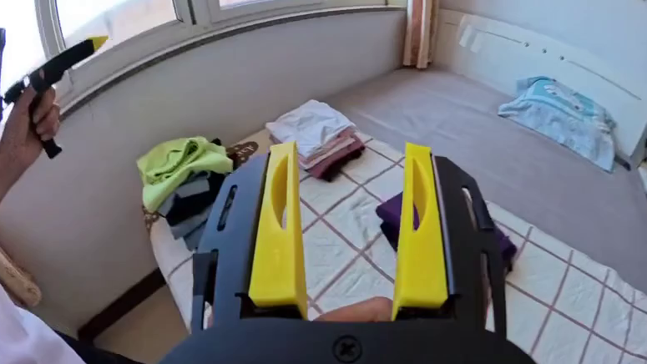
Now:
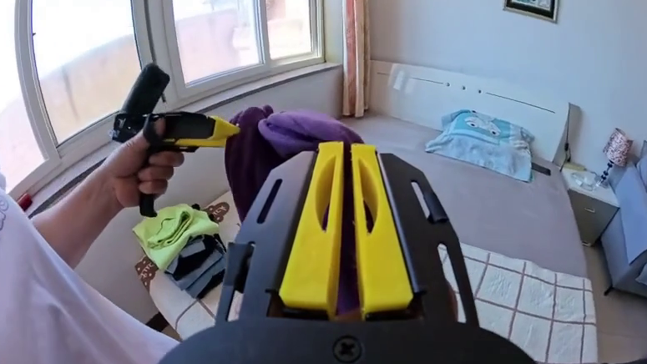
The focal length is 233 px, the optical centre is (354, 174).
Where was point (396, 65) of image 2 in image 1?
[467, 17]
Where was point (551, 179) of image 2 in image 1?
[630, 175]
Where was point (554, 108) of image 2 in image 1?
[640, 95]
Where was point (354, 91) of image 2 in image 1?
[418, 39]
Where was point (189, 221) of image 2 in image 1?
[197, 154]
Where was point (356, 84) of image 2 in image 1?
[421, 31]
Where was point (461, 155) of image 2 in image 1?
[538, 126]
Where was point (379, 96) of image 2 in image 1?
[445, 49]
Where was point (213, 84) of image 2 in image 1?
[253, 9]
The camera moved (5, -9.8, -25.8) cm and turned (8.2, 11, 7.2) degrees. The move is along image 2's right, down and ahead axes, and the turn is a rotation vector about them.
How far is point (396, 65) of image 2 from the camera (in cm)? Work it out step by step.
Same point in image 1: (467, 17)
Lens distortion: too large to triangulate
Depth by eye ≈ 215.4 cm
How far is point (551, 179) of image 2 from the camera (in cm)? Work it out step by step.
Same point in image 1: (630, 175)
Lens distortion: too large to triangulate
Depth by eye ≈ 141.9 cm
